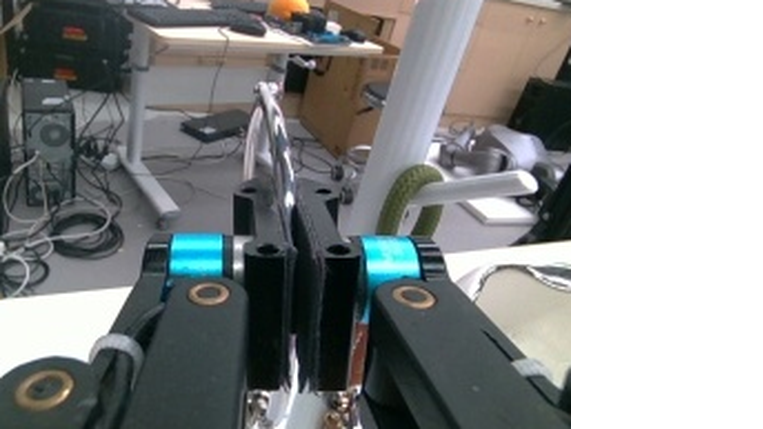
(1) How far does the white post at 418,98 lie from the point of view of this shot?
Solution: That's 0.17 m.
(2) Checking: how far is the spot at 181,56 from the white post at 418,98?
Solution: 1.73 m or so.
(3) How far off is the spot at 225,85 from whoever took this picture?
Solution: Roughly 1.90 m from the viewpoint.
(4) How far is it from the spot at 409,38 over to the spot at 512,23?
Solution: About 3.32 m apart.
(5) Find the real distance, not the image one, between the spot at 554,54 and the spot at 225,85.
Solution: approx 2.44 m
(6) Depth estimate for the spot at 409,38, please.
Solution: It's about 0.16 m away.
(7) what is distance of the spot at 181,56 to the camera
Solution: 1.75 m from the camera.
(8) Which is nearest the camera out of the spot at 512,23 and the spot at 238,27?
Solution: That would be the spot at 238,27.
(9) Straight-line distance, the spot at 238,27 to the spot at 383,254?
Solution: The distance is about 1.42 m.
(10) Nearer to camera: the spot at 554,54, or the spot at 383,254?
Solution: The spot at 383,254, it seems.
